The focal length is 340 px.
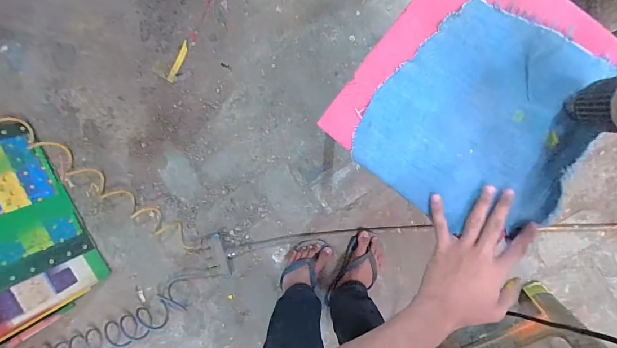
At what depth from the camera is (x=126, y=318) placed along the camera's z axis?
953 mm

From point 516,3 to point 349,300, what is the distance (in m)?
0.69

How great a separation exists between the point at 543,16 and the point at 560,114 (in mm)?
116

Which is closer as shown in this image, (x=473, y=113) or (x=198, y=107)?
(x=473, y=113)

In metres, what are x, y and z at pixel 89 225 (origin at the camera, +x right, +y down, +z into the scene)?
(-0.634, 0.148, 0.976)

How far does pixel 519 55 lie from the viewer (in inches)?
15.55

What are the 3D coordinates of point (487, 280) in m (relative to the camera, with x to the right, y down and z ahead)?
(0.198, 0.118, 0.372)

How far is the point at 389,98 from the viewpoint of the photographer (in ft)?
1.35

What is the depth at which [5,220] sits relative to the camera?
85.9cm

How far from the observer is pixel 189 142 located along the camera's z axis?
0.95 meters

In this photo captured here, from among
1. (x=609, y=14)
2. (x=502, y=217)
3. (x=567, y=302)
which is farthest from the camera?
(x=567, y=302)

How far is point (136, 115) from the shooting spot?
95.7cm

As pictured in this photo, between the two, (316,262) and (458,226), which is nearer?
(458,226)

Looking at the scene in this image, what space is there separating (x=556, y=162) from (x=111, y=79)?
103.3 cm

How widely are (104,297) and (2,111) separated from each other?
2.013 feet

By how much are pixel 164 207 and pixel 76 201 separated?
25.3 centimetres

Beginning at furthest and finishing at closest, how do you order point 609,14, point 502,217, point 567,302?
1. point 567,302
2. point 609,14
3. point 502,217

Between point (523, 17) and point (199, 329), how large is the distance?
104.5 centimetres

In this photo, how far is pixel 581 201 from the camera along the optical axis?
0.91m

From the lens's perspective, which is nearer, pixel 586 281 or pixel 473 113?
pixel 473 113

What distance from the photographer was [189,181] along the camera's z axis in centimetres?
95.7

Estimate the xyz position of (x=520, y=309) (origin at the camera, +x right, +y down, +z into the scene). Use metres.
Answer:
(0.589, 0.376, 0.933)

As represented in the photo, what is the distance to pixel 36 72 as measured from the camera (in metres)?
0.96
